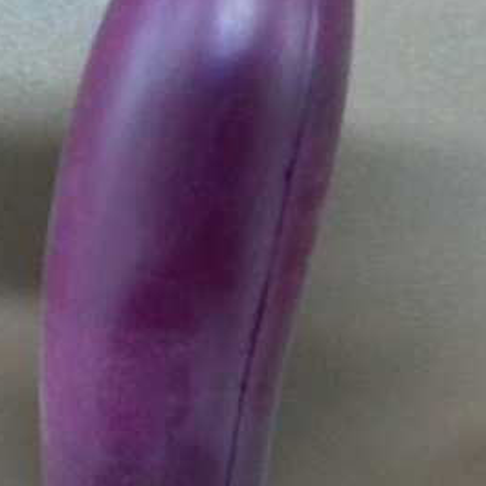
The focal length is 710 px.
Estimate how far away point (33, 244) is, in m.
0.136
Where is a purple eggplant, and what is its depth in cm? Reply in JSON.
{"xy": [197, 165], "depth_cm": 9.0}
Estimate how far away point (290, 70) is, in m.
0.086
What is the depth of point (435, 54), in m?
0.135
